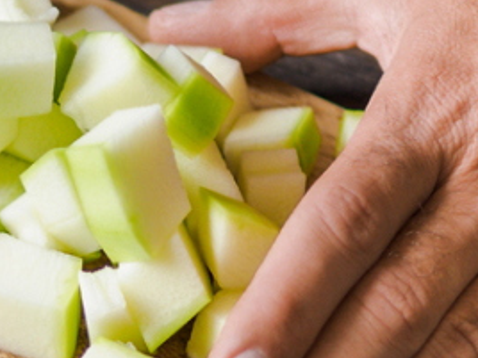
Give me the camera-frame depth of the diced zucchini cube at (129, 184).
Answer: 43.7 cm
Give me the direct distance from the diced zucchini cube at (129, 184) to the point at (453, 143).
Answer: 8.0 cm
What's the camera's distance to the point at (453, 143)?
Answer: 44.5 cm
